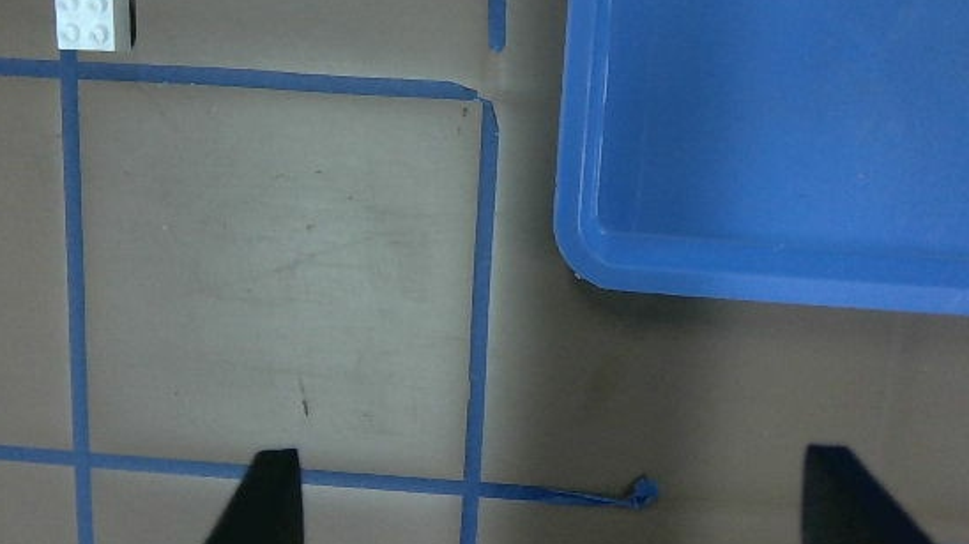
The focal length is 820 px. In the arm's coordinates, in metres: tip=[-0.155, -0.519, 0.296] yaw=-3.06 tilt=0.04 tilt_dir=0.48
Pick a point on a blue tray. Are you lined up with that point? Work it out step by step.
Blue tray: at (808, 80)
Going straight down, the gripper lands at: (537, 192)
Error right in the picture: about 0.149 m
Error up in the picture: about 0.061 m
Picture right, in the arm's axes = (cos(yaw), sin(yaw)) = (cos(-3.06), sin(-3.06)) = (-0.997, -0.082)
Picture up, in the arm's axes = (-sin(yaw), cos(yaw)) = (0.082, -0.997)
Move = error right * picture right + error up * picture up = 0.149 * (-0.997, -0.082) + 0.061 * (0.082, -0.997) = (-0.144, -0.073) m
Goal = tip + move = (-0.155, -0.519) + (-0.144, -0.073) = (-0.299, -0.592) m
Distance to move = sqrt((-0.144)^2 + (-0.073)^2) = 0.161 m
Lined up (within 0.02 m)? 0.161 >= 0.02, so no
